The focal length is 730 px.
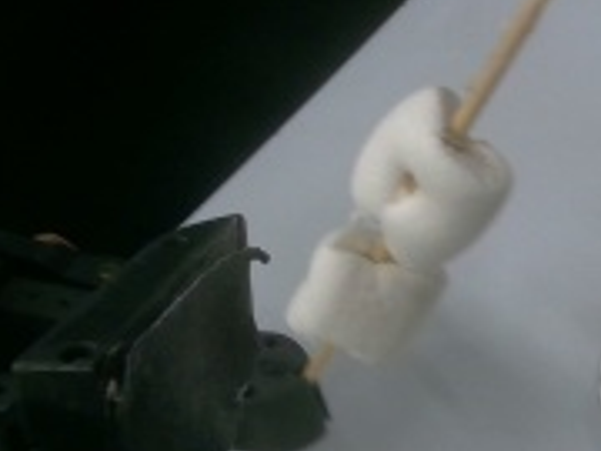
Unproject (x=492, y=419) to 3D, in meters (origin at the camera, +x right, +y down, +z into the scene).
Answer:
(0.068, 0.070, 0.253)

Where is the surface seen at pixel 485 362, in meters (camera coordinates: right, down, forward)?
(0.070, 0.052, 0.270)

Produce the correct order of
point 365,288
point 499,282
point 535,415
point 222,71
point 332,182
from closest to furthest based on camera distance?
point 365,288
point 535,415
point 499,282
point 332,182
point 222,71

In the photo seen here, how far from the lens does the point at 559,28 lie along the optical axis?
0.368 metres

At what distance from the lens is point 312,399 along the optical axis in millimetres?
165

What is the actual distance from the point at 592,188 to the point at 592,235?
0.025 m

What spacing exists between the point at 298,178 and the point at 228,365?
0.366m

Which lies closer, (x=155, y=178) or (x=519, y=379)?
(x=519, y=379)

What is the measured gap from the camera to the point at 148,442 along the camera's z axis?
2.81 inches

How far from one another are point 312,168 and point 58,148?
60.6cm

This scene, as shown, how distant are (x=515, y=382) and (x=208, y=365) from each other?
0.195 metres

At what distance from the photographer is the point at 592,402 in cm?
22.8

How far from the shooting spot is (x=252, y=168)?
1.651 ft

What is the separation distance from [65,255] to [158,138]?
793mm

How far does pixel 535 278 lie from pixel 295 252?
15.9 centimetres

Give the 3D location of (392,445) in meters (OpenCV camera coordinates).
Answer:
(0.035, 0.084, 0.277)

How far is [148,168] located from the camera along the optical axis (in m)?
1.003

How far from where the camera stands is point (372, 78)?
0.469 m

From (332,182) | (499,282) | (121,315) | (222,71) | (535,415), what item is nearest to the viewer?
(121,315)

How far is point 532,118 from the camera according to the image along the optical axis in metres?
0.336

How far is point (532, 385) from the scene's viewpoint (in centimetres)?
24.9

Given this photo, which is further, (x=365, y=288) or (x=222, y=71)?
(x=222, y=71)

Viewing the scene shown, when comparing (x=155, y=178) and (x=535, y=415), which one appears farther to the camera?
(x=155, y=178)
